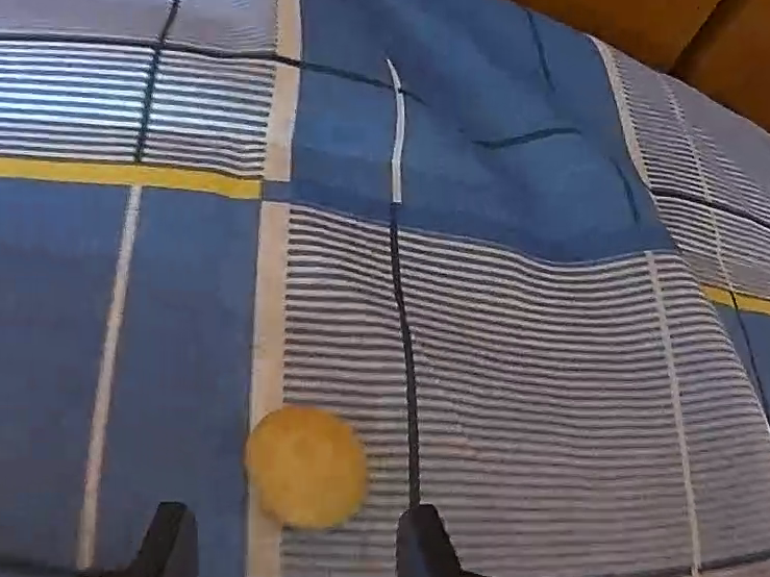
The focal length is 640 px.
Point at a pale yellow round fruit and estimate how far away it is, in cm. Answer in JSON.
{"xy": [304, 465], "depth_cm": 13.3}
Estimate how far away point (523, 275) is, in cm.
19.4
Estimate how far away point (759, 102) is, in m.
0.32
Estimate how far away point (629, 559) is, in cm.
15.7
